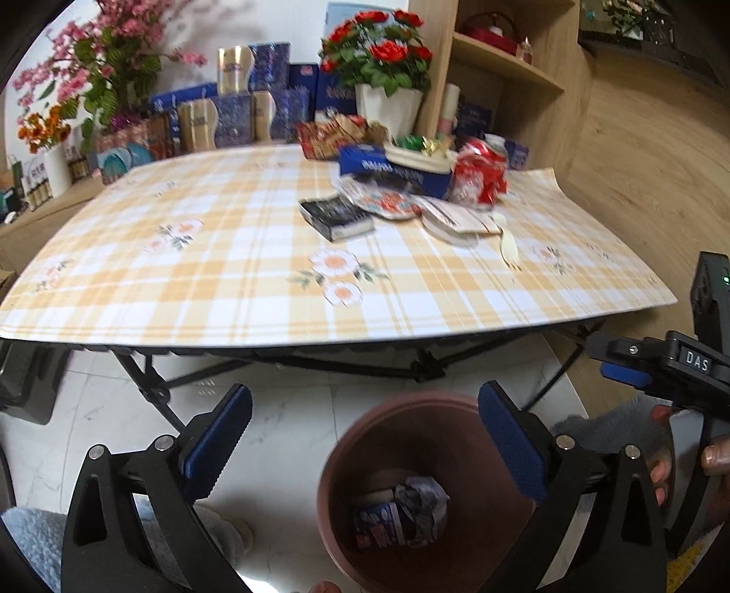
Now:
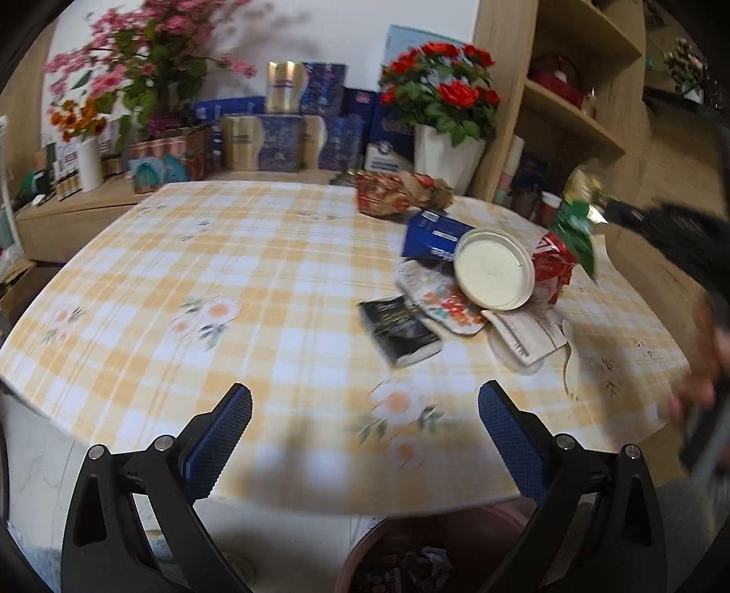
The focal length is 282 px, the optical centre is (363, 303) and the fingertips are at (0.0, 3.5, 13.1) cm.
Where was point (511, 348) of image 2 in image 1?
[438, 220]
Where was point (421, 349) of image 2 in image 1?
[353, 223]
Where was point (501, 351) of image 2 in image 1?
[433, 229]
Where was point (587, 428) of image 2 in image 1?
[535, 291]
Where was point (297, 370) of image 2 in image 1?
[248, 251]
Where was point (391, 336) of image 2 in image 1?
[328, 220]
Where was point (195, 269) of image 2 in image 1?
[165, 210]
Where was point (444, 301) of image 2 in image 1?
[378, 200]
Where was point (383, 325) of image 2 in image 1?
[320, 212]
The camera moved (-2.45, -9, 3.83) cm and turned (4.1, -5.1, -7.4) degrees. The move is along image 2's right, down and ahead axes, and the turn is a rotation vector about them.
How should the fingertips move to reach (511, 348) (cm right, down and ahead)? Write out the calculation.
Match in image 1: (438, 220)
Lens distortion: too large to triangulate
Depth by eye ~ 22.0 cm
Right of the camera ~ 13.0 cm
Down from the camera ~ 3.9 cm
Offset = (right, down, depth) - fingertips = (13.0, 3.9, 22.0) - (0.0, 3.5, 13.1) = (13.0, 0.4, 8.9) cm
Is that point where the fingertips would close? no
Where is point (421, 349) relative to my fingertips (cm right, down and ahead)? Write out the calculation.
Match in image 1: (353, 223)
Lens distortion: small
Corrected for the turn = (353, 223) rotated by (-4.1, 5.1, 7.4) degrees = (387, 245)
Shift in y = 245 - 349 = -104 px
Pixels from centre = 245 - 303 = -58 px
Depth = (focal length * move down - pixels from centre * move ahead) / shift = (282 * (-9) - (-58) * 3.83) / (-104) = (-2538 - (-222.14)) / (-104) = -2315.86 / (-104) = 22.3 cm
Right of the camera = (x - centre x) * depth / focal length = (421 - 363) * 22.3 / 282 = 4.6 cm
Down from the camera = (y - centre y) * depth / focal length = (349 - 303) * 22.3 / 282 = 3.6 cm
Offset = (right, down, depth) - fingertips = (4.6, 3.6, 22.3) - (0.0, 3.5, 13.1) = (4.6, 0.1, 9.2) cm
Is that point where the fingertips would close? no
